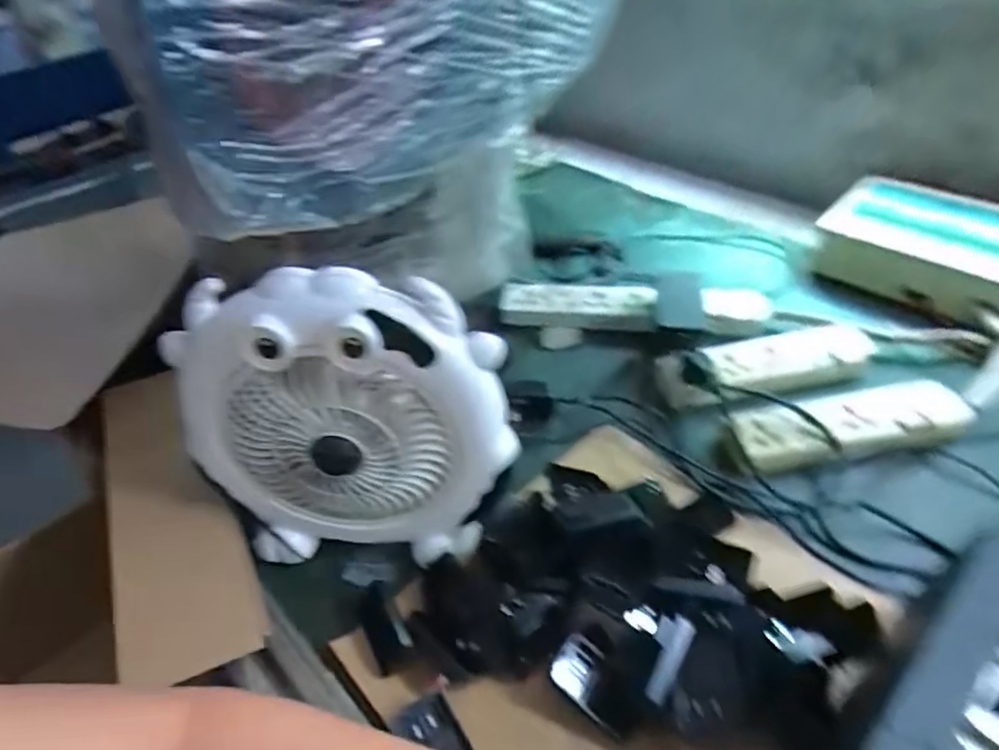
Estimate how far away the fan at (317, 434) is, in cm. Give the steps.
Edges: (159, 352), (507, 352)
Real size ~ 27.3 cm
Size in pixels = 507 - 159 = 348 px
Focal length ~ 590 px
Depth = focal length * real size / size in pixels = 590 * 27.3 / 348 = 46.3 cm
